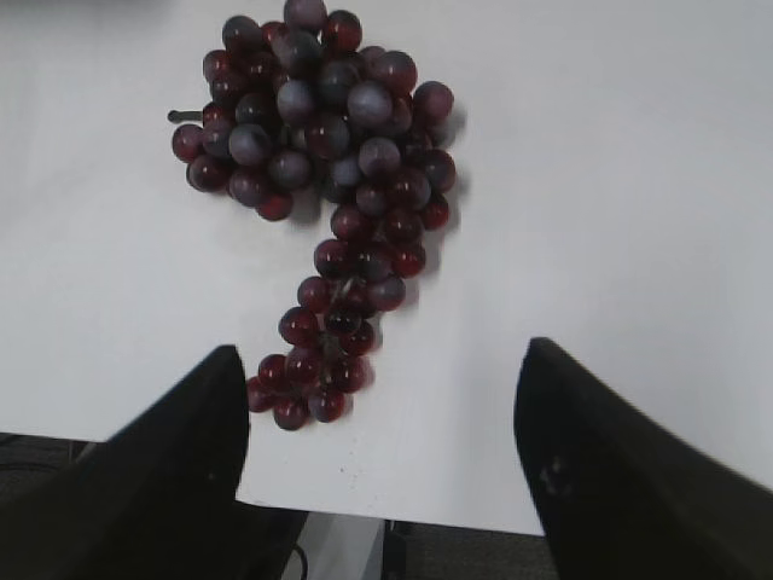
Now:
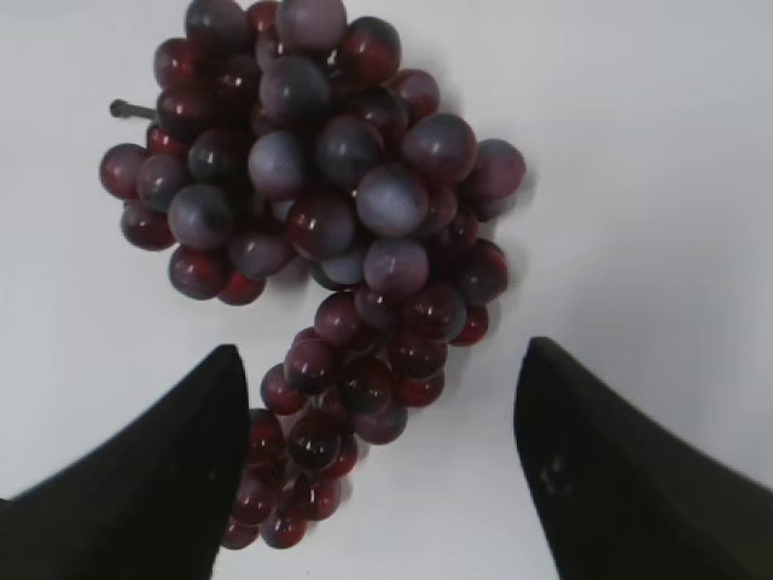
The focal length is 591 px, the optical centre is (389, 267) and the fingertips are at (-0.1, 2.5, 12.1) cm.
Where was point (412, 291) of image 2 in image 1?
[392, 171]
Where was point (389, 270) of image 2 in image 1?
[375, 155]
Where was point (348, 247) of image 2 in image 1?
[347, 148]
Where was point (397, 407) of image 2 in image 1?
[397, 280]
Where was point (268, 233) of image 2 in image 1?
[293, 150]
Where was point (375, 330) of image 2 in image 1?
[372, 217]
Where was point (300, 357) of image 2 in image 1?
[323, 250]
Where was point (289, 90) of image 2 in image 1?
[297, 49]
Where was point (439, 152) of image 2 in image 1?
[393, 73]
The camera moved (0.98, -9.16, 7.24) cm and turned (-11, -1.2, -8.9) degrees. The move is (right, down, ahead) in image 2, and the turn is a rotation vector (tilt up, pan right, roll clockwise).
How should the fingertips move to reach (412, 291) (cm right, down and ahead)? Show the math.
In image 1: (392, 171)
Lens distortion: small
With the camera's turn undone = (392, 171) rotated by (11, 1.2, 8.9) degrees = (430, 52)
Shift in y = 52 - 291 = -239 px
Pixels from centre = 52 - 267 = -215 px
Depth = (focal length * move down - pixels from centre * move ahead) / shift = (591 * (-9.16) - (-215) * 7.24) / (-239) = (-5413.56 - (-1556.6)) / (-239) = -3856.96 / (-239) = 16.1 cm
Right of the camera = (x - centre x) * depth / focal length = (412 - 389) * 16.1 / 591 = 0.6 cm
Down from the camera = (y - centre y) * depth / focal length = (291 - 267) * 16.1 / 591 = 0.7 cm
From the fingertips = (right, down, depth) - fingertips = (0.6, 0.7, 16.1) - (-0.1, 2.5, 12.1) = (0.7, -1.8, 4.0) cm
Between the fingers? no
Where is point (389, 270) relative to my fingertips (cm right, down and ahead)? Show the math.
In image 1: (375, 155)
Lens distortion: small
With the camera's turn undone = (375, 155) rotated by (11, 1.2, 8.9) degrees = (415, 32)
Shift in y = 32 - 270 = -238 px
Pixels from centre = 32 - 267 = -235 px
Depth = (focal length * move down - pixels from centre * move ahead) / shift = (591 * (-9.16) - (-235) * 7.24) / (-238) = (-5413.56 - (-1701.4)) / (-238) = -3712.16 / (-238) = 15.6 cm
Right of the camera = (x - centre x) * depth / focal length = (389 - 389) * 15.6 / 591 = 0.0 cm
Down from the camera = (y - centre y) * depth / focal length = (270 - 267) * 15.6 / 591 = 0.1 cm
From the fingertips = (right, down, depth) - fingertips = (0.0, 0.1, 15.6) - (-0.1, 2.5, 12.1) = (0.1, -2.4, 3.5) cm
Between the fingers? no
